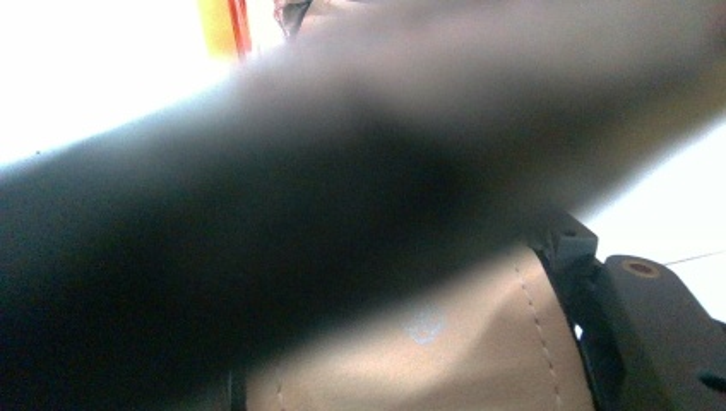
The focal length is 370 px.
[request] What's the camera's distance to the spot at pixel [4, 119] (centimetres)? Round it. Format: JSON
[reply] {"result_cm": 15}
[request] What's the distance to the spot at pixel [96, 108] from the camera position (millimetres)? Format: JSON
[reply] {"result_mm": 155}
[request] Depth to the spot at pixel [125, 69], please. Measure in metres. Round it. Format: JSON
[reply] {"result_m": 0.17}
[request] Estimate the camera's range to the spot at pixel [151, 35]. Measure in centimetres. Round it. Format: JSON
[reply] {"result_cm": 18}
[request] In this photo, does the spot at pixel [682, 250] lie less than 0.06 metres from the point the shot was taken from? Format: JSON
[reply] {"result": false}
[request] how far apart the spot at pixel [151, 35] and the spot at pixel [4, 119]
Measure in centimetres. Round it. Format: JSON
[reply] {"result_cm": 7}
